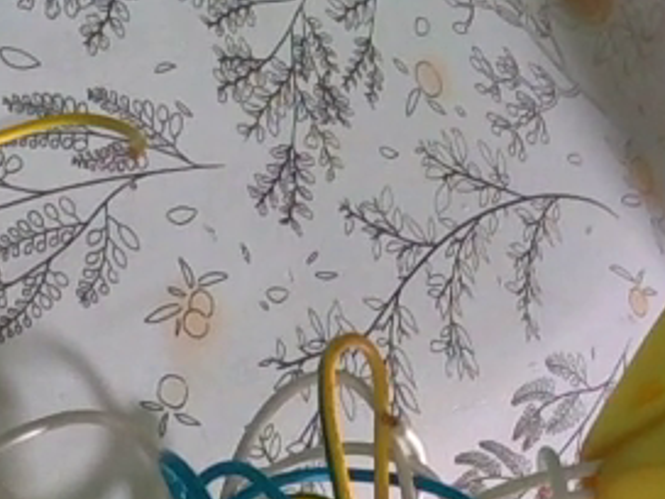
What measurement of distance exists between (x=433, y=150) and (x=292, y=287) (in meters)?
0.061

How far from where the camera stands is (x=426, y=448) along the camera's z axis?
18.9 centimetres

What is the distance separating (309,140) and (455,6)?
0.245ft

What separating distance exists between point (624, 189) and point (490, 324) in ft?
0.281

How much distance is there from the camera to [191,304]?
157 mm

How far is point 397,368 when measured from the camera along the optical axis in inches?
7.47

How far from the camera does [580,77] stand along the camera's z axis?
281mm

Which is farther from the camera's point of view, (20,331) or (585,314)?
(585,314)

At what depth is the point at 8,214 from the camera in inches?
5.39

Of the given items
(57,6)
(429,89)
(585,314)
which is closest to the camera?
(57,6)

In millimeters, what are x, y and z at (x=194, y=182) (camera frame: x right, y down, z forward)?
(-24, -12, 165)

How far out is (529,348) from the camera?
0.736ft

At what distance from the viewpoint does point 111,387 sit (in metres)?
0.141

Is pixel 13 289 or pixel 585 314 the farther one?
pixel 585 314

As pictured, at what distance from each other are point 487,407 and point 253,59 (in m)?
0.088

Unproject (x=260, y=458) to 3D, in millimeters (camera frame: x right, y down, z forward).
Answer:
(-12, 35, 159)

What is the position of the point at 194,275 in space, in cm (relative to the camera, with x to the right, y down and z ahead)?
(-2.3, 0.4, 15.9)

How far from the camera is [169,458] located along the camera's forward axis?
144 millimetres

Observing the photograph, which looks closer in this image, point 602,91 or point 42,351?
point 42,351

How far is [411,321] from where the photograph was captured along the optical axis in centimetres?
19.7

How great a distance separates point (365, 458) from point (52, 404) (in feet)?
0.206

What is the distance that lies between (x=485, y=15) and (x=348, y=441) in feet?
0.418

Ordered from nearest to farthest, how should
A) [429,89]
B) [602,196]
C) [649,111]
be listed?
[429,89]
[602,196]
[649,111]
